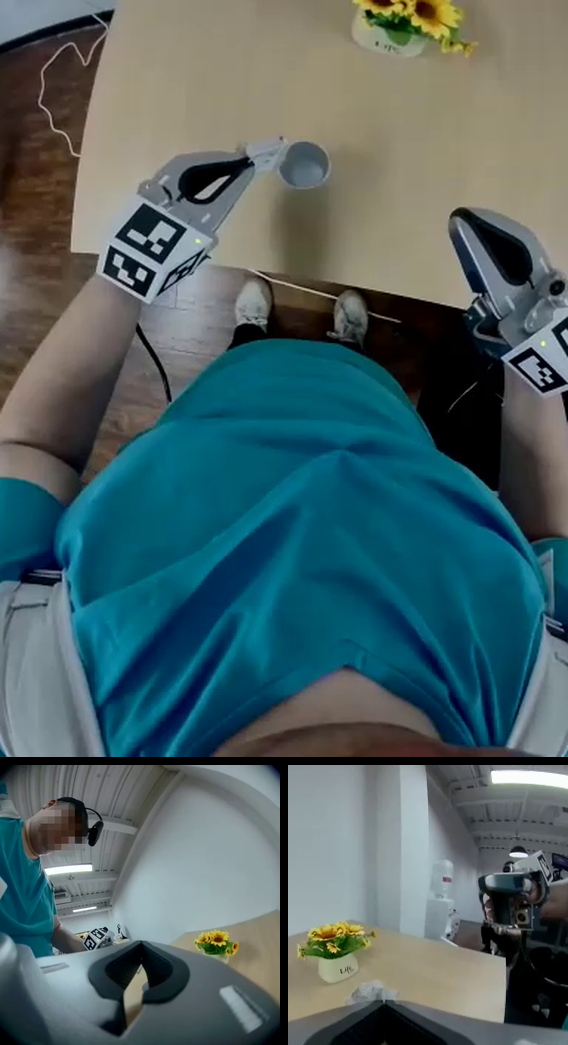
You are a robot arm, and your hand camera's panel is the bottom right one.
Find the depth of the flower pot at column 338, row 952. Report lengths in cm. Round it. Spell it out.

Thirty-four centimetres

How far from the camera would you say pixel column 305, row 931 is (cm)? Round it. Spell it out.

Sixty-seven centimetres

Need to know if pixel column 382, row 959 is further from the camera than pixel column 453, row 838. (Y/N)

N

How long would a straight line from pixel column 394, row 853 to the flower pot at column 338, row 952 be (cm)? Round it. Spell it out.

Ninety-nine centimetres

